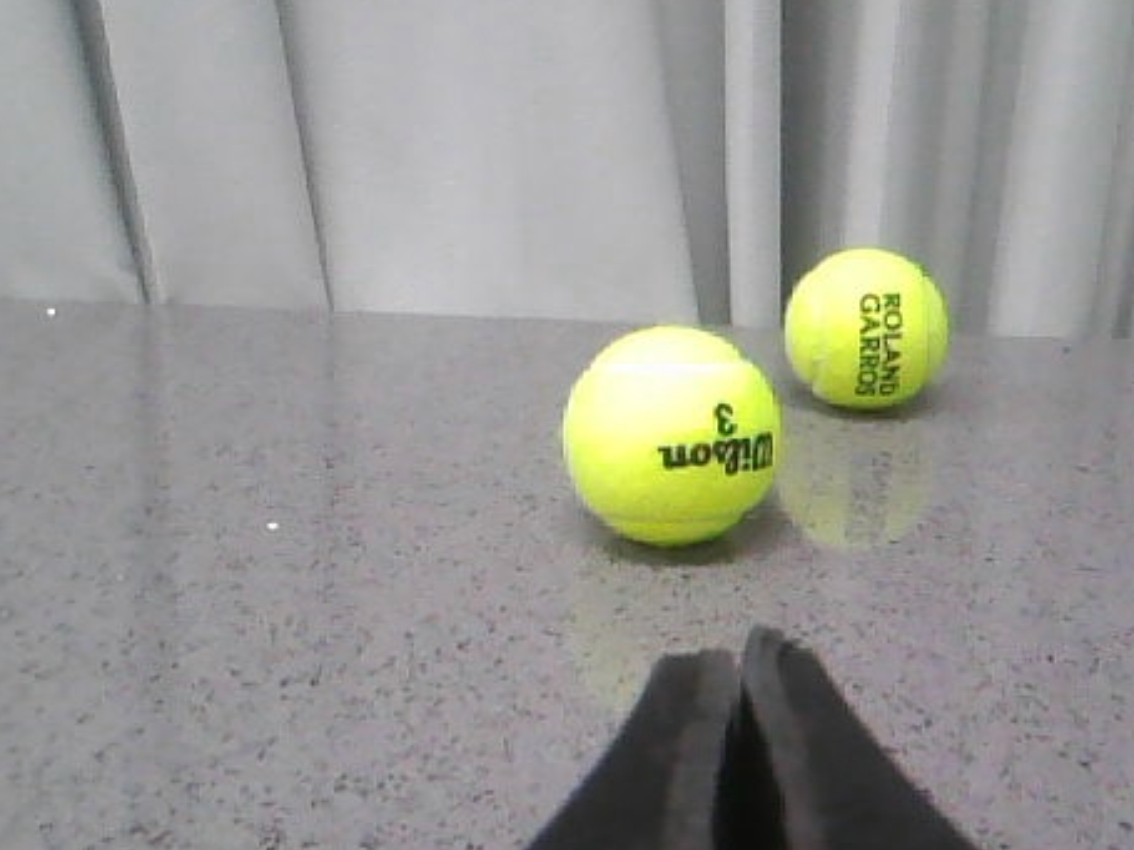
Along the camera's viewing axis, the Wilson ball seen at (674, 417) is 353 mm out.
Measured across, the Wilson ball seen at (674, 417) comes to 65 mm.
